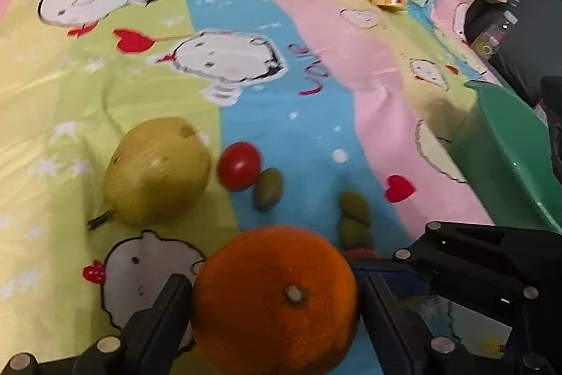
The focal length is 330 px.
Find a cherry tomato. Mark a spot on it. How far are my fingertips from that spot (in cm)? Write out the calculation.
Where the fingertips would meet: pixel (279, 282), depth ≈ 13.1 cm
Cherry tomato: pixel (239, 165), depth ≈ 20.6 cm
Forward = object depth - fingertip depth = 20.6 - 13.1 = 7.5 cm
Right of the fingertips ≈ -2.6 cm
Down from the fingertips ≈ -5.5 cm
Distance = sqrt(forward^2 + right^2 + down^2) = sqrt(7.5^2 + (-2.6)^2 + (-5.5)^2) = 9.7 cm
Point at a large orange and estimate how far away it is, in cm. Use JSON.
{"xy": [274, 297], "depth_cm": 9.9}
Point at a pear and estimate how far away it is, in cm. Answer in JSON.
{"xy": [159, 168], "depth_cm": 15.4}
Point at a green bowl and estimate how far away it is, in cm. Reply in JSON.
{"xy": [498, 148], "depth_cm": 21.1}
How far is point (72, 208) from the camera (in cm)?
14.5
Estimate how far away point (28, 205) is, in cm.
13.9
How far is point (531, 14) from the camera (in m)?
0.593
